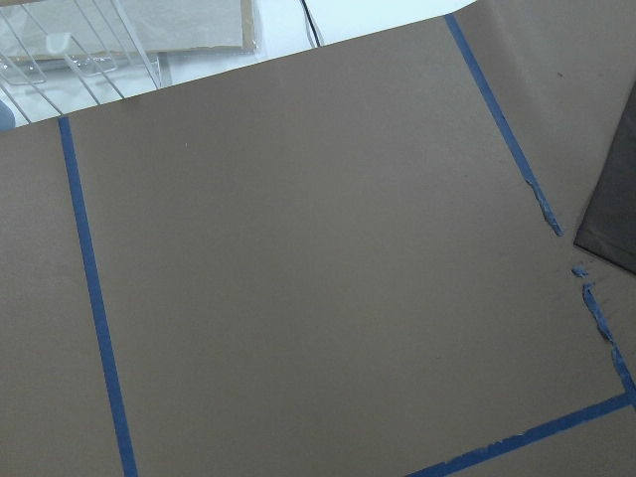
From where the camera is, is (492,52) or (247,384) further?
(492,52)

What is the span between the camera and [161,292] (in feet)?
1.31

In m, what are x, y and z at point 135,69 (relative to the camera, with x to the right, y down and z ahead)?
(-0.220, -0.207, 0.556)

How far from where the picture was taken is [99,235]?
0.41m

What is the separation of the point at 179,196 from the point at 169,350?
0.14m

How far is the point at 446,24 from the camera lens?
1.578 feet

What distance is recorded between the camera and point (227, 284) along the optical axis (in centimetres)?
40.1

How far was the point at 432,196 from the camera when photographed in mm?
427

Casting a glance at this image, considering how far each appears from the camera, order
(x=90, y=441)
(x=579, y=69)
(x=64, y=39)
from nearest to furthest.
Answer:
(x=90, y=441)
(x=64, y=39)
(x=579, y=69)

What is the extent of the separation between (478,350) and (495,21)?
1.111 feet

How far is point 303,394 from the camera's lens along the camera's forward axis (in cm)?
37.6

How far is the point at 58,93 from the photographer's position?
1.748ft

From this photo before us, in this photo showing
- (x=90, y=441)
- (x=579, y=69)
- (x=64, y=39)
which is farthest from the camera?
(x=579, y=69)

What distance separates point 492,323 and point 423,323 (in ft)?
0.19

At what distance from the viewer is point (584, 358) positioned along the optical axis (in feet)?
1.27

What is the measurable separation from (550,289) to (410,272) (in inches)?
4.79

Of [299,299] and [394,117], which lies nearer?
[299,299]

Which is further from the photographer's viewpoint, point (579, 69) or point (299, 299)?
point (579, 69)

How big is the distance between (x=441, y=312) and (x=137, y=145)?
0.32m

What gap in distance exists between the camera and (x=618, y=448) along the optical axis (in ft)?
1.20

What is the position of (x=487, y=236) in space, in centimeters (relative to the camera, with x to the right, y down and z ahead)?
(15.2, -0.5, 41.6)

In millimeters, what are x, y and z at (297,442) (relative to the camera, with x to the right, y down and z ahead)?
(-17, 160, 366)

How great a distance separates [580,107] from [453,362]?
284 millimetres
